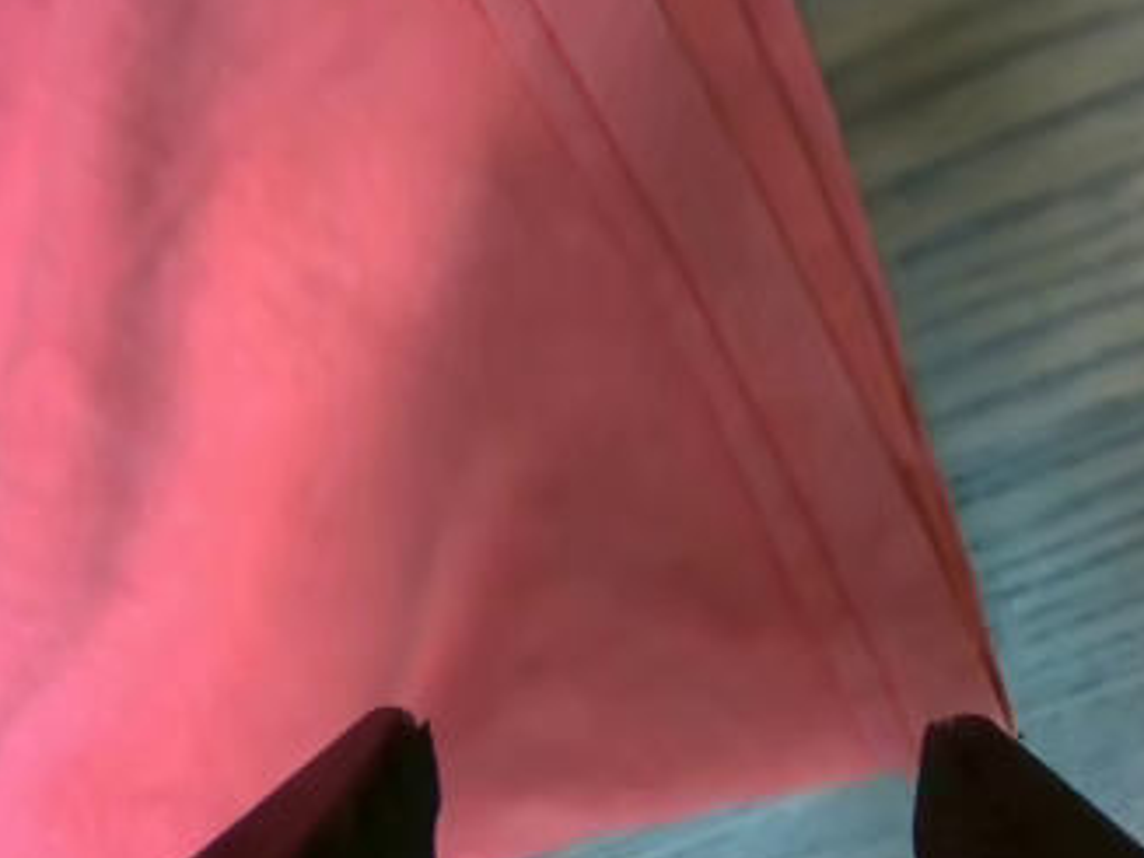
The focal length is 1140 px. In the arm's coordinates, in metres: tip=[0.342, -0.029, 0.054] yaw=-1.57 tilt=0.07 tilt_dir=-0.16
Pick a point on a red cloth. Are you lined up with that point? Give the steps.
Red cloth: at (229, 323)
Where the gripper would land: (669, 447)
Offset right in the image: about -0.058 m
Offset up in the image: about 0.017 m
Image right, in the arm's axes = (cos(yaw), sin(yaw)) = (cos(-1.57), sin(-1.57)) = (0.001, -1.000)
Image up, in the arm's axes = (-sin(yaw), cos(yaw)) = (1.000, 0.001)
Move = offset right * image right + offset up * image up = -0.058 * (0.001, -1.000) + 0.017 * (1.000, 0.001) = (0.017, 0.058) m
Target = tip + move = (0.342, -0.029) + (0.017, 0.058) = (0.359, 0.029) m
Distance to move = sqrt(0.017^2 + 0.058^2) = 0.060 m
Lined up (within 0.02 m)? 0.060 >= 0.02, so no
